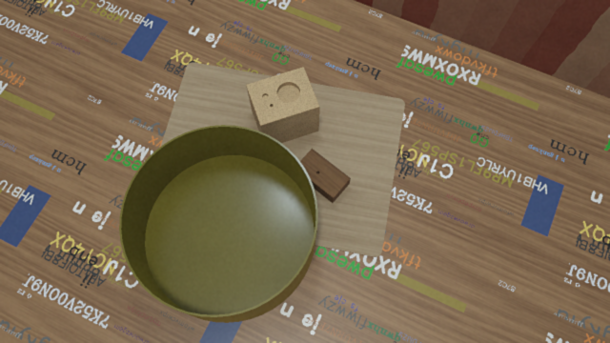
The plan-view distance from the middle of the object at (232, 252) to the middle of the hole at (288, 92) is 18.9 cm.
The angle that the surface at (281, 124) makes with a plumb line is 1°.
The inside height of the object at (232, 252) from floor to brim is 9.0 cm.
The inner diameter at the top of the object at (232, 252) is 22.8 cm.
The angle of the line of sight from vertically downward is 20°.
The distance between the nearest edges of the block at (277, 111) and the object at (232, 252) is 1.5 cm.
